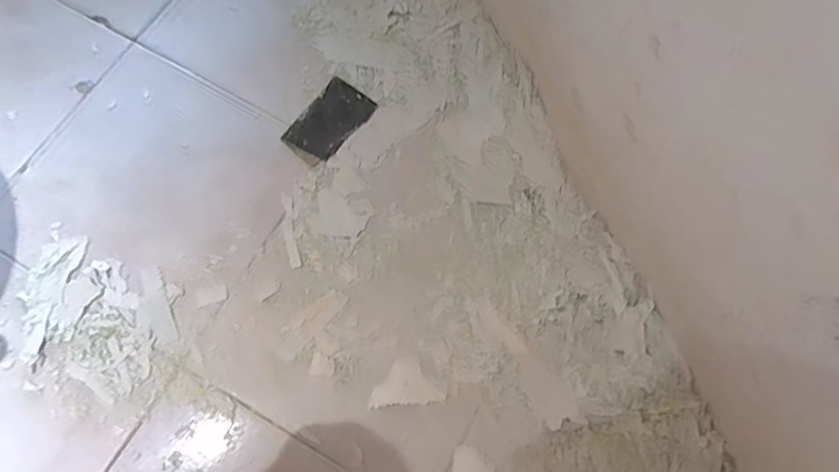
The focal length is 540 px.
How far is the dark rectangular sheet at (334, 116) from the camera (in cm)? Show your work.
Endpoints: (358, 90), (299, 157)
Physical size ≈ 11.0 cm
Size in the image = √((358 − 299)² + (157 − 90)²) = 89 px
Distance = focal length × physical size / size in the image = 540 × 11.0 / 89 = 66.7 cm
